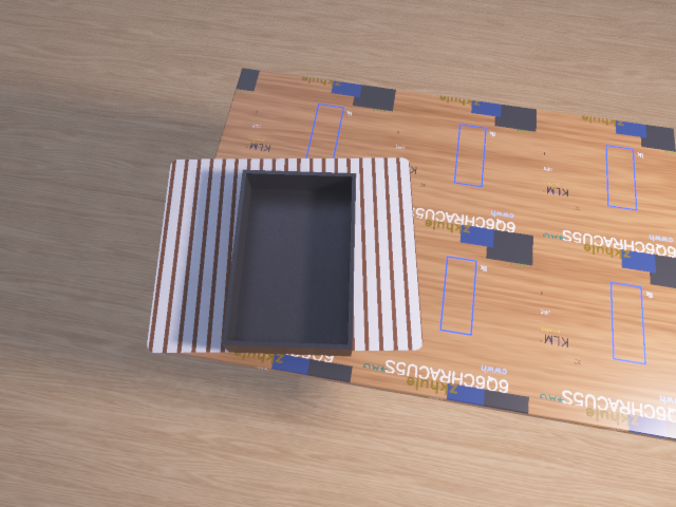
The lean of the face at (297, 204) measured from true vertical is 90°.
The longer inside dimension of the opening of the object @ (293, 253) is 11.0 inches.
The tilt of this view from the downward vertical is 22°.
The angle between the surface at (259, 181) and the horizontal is 90°.
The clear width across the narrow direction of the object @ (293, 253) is 6.9 inches.
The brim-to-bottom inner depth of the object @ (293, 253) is 2.0 inches.
